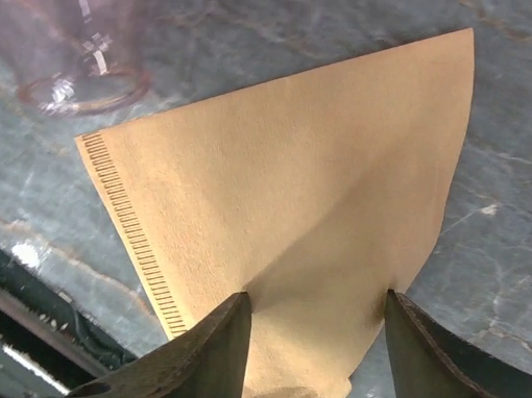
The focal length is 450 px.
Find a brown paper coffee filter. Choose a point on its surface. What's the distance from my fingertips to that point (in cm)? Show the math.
Where the fingertips would meet: pixel (317, 304), depth ≈ 14.9 cm
Brown paper coffee filter: pixel (271, 187), depth ≈ 13.5 cm
Ahead = object depth - fingertip depth = 13.5 - 14.9 = -1.4 cm
Right of the fingertips ≈ -1.4 cm
Down from the fingertips ≈ -3.7 cm
Distance = √(ahead² + right² + down²) = √((-1.4)² + (-1.4)² + (-3.7)²) = 4.2 cm
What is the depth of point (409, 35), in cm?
12.4
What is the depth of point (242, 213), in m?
0.139
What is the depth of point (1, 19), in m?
0.123
